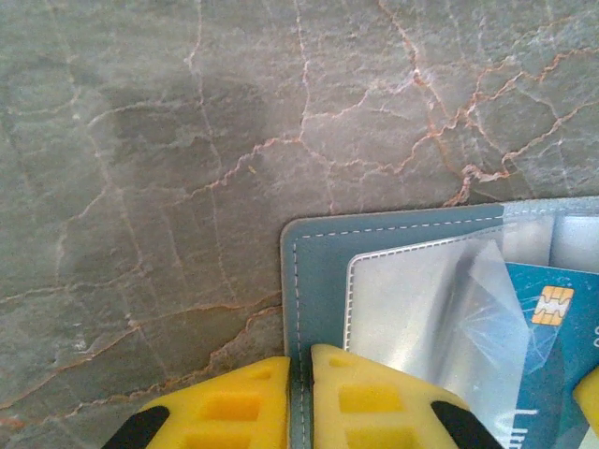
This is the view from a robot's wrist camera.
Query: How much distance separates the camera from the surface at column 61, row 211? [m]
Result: 0.073 meters
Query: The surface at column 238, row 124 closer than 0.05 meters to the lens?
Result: nope
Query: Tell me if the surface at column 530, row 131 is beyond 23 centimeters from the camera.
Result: nope
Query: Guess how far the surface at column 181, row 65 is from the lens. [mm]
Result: 72 millimeters
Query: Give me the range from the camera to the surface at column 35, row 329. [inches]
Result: 3.0 inches
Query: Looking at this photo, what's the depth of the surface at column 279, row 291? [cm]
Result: 8.9 centimeters
